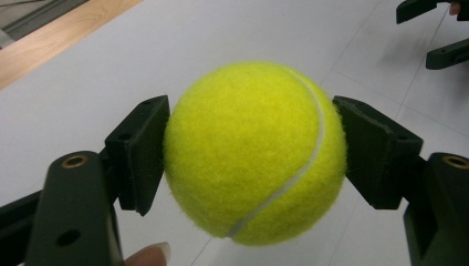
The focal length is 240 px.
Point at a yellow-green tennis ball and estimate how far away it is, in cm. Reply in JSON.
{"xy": [254, 136], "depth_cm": 7.8}
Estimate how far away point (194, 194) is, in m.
0.08
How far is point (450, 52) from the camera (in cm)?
22.9
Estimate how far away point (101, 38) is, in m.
0.33
